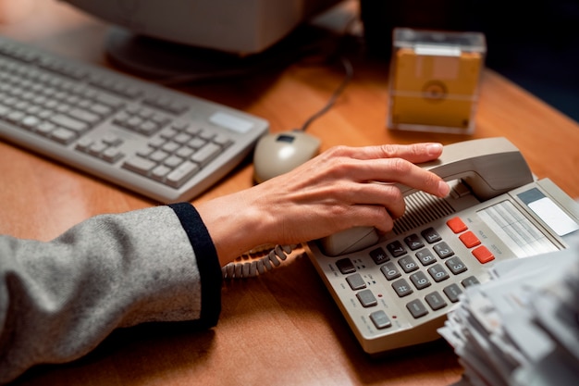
(1) Pick the nearer of the monitor stand near (x=207, y=60) and the beige computer mouse near (x=282, y=153).
Solution: the beige computer mouse
(2) distance camera the telephone near (x=442, y=243)
Solution: 73.2 centimeters
(3) How long do you think the monitor stand near (x=207, y=60) is?
Solution: 26.7 centimeters
(4) The black cable near (x=334, y=94) is how far from the camera?
Solution: 99.3 centimeters
